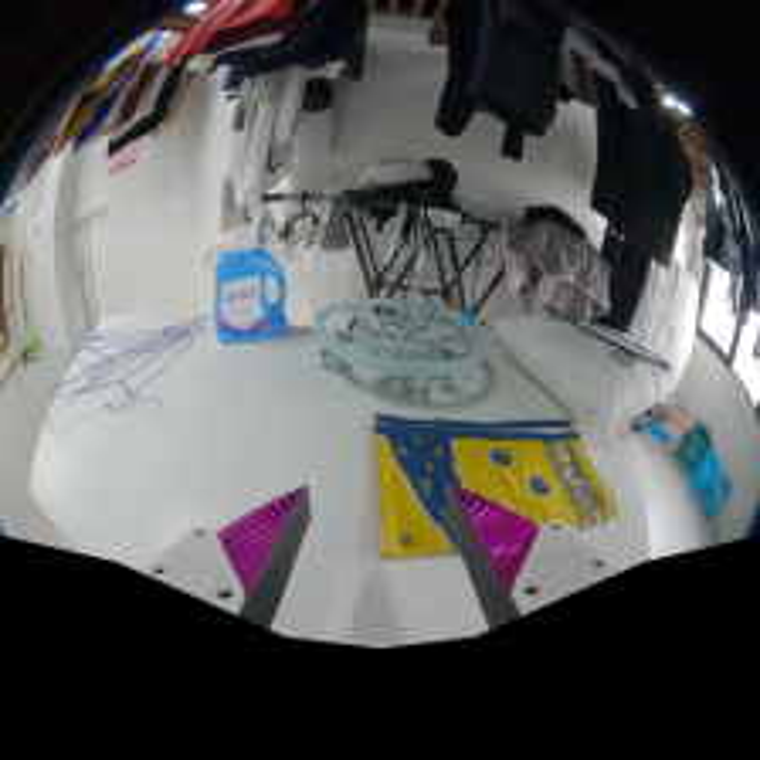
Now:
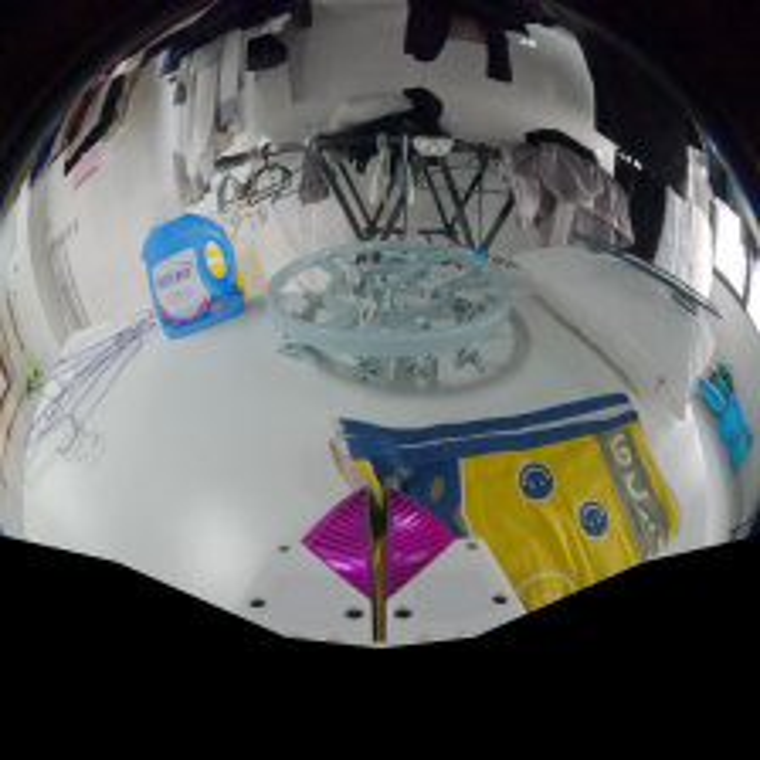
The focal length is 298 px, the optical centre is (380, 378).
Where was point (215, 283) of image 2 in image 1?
[269, 307]
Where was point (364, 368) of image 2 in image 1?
[381, 384]
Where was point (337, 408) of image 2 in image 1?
[364, 407]
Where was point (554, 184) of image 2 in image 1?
[541, 260]
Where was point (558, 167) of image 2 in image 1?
[547, 245]
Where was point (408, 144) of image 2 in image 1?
[424, 214]
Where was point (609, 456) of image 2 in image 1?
[552, 454]
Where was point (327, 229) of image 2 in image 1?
[334, 274]
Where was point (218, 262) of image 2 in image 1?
[273, 292]
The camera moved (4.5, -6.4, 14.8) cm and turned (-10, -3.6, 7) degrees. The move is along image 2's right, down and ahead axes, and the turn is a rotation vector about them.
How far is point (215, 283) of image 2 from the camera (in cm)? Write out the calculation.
In image 1: (269, 307)
Lens distortion: too large to triangulate
Depth ≈ 39.6 cm
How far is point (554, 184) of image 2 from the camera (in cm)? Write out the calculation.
In image 1: (541, 260)
Lens distortion: too large to triangulate
Depth ≈ 66.5 cm
